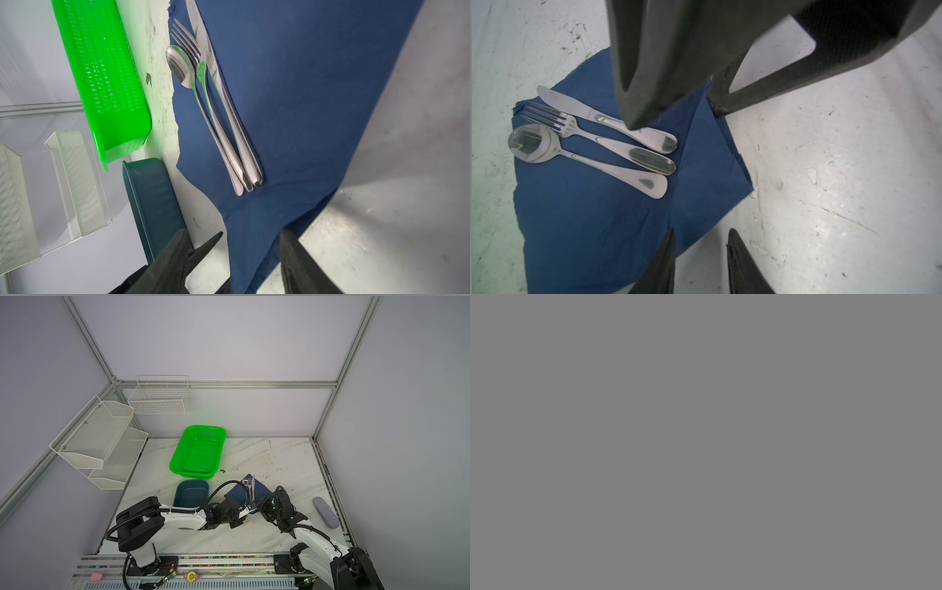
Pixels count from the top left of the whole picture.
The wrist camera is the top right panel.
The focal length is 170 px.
How much space is there between your fingertips and the napkin seen at column 586, row 229?
Approx. 101 mm.
Would you say the utensils seen at column 607, row 144 is left or right of the gripper?
Left.
Using the camera on the wrist, should the hand be nudged up or down to point right at the utensils seen at column 607, row 144?
Up.
Along the direction of approach, how far does the utensils seen at column 607, row 144 lie ahead of the tips?
Approx. 69 mm.
